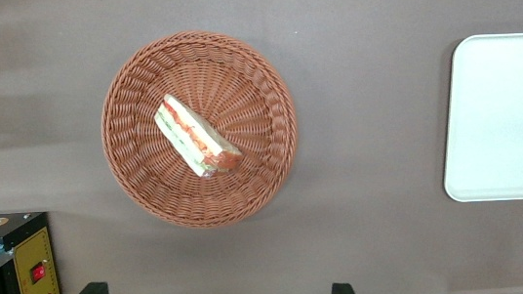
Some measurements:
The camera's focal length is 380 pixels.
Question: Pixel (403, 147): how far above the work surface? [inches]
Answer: Its height is 0.0 inches.

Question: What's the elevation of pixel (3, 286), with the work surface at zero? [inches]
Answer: Its height is 5.1 inches.

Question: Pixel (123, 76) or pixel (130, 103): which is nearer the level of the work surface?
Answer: It's pixel (130, 103).

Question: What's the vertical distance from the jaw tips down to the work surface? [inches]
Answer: The tips are 18.5 inches up.

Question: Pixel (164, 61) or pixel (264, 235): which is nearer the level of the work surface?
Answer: Pixel (264, 235) is lower.

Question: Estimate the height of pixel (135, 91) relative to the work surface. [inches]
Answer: Its height is 1.0 inches.

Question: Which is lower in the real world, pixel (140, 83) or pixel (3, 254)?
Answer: It's pixel (140, 83).

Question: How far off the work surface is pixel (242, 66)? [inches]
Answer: Its height is 1.1 inches.

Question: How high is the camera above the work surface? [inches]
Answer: The camera is at 24.4 inches.

